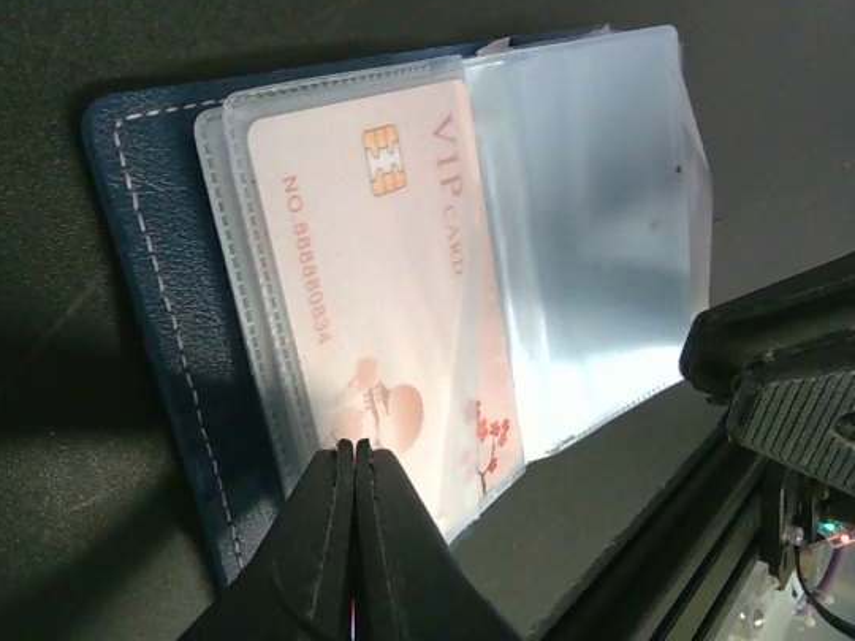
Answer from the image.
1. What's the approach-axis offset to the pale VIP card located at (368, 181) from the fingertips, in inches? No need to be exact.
Looks like 1 inch.
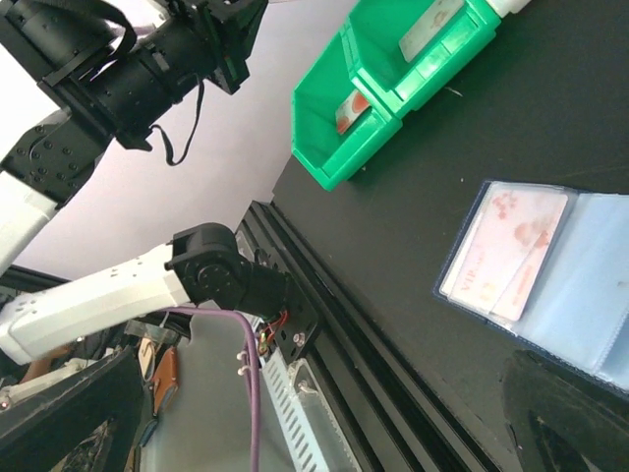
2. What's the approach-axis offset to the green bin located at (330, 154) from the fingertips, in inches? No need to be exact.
Looks like 17 inches.
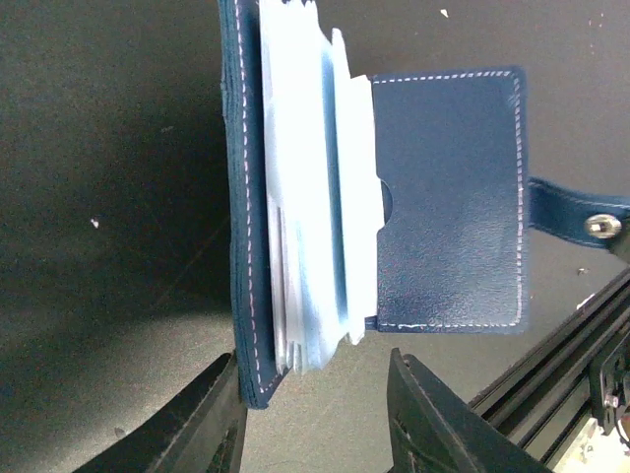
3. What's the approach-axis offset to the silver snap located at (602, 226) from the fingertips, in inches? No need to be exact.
Looks like 2 inches.
